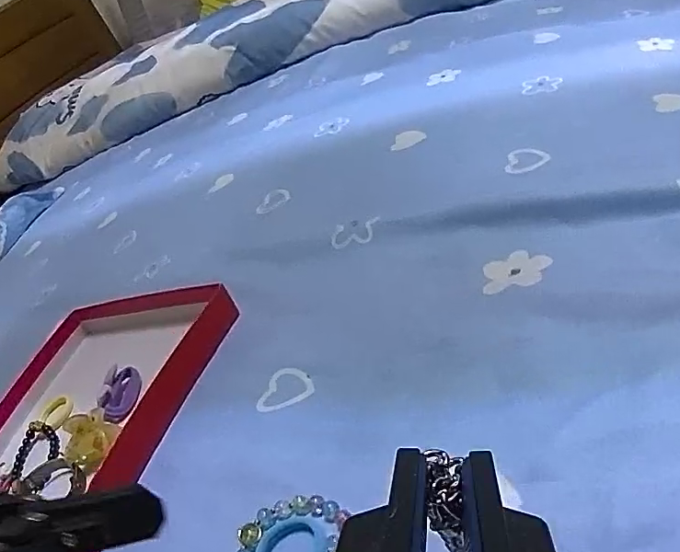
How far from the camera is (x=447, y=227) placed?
37.2 cm

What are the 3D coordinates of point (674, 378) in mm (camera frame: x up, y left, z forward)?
(-41, -137, 201)

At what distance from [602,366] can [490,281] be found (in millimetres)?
96

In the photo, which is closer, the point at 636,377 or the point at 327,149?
the point at 636,377

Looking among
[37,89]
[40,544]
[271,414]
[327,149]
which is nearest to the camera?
[40,544]

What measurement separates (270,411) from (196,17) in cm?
176.0

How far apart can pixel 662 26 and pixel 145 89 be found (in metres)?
1.016

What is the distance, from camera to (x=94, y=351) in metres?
0.473

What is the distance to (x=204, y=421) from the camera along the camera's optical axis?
32.6cm

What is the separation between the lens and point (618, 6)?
2.065ft

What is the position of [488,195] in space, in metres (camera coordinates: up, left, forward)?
(0.057, -0.102, 0.382)

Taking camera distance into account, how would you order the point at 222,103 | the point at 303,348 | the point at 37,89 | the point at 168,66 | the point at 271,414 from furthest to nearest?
the point at 37,89 → the point at 168,66 → the point at 222,103 → the point at 303,348 → the point at 271,414

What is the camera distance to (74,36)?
63.65 inches

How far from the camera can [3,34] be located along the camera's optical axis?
1.384m

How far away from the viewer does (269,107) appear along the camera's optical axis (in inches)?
33.36

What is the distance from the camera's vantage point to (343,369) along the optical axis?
30.7 centimetres

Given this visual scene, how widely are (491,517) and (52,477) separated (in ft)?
1.202

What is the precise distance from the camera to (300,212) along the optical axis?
0.492 meters

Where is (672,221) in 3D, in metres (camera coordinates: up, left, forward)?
(0.034, -0.183, 0.276)

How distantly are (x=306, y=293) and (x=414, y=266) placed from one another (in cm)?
7.8

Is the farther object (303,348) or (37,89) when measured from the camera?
(37,89)

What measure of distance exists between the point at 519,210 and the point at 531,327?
11.1 centimetres

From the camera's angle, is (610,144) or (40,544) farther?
(610,144)
